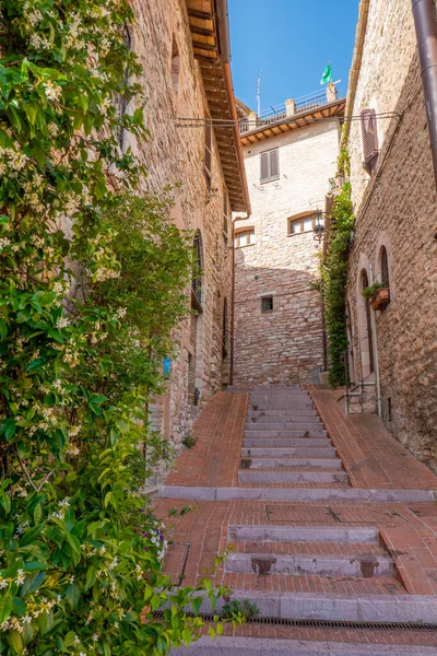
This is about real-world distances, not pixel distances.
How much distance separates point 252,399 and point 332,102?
12.4 metres

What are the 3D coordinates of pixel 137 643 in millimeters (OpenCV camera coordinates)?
(-312, 1210, 1551)

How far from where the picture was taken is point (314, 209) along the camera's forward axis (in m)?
15.6

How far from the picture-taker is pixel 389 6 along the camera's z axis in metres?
6.99

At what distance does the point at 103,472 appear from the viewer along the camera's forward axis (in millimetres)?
1551

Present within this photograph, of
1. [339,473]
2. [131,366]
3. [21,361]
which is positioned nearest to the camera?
[21,361]

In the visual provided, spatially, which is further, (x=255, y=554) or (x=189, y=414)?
(x=189, y=414)

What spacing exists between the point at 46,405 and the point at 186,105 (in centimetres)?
745

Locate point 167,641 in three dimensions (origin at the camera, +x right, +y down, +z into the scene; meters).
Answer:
(-0.20, 1.20, 1.55)

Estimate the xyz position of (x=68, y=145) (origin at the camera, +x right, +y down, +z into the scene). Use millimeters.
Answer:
(-662, -802, 1780)

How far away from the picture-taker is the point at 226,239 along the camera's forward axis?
12.7 m

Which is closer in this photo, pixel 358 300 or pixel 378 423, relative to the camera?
pixel 378 423

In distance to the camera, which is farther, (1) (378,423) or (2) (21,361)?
(1) (378,423)

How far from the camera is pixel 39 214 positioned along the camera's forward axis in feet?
5.61

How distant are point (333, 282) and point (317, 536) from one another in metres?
8.45

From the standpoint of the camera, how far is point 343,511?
4375mm

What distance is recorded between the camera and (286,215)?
1631 centimetres

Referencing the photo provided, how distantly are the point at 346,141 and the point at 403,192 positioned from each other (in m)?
6.54

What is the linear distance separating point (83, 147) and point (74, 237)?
0.40 m

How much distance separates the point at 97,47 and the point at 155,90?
3.79 meters

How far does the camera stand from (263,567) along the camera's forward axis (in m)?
3.34

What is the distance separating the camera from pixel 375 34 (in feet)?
26.3

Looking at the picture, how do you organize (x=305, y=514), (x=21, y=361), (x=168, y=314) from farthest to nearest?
(x=305, y=514)
(x=168, y=314)
(x=21, y=361)
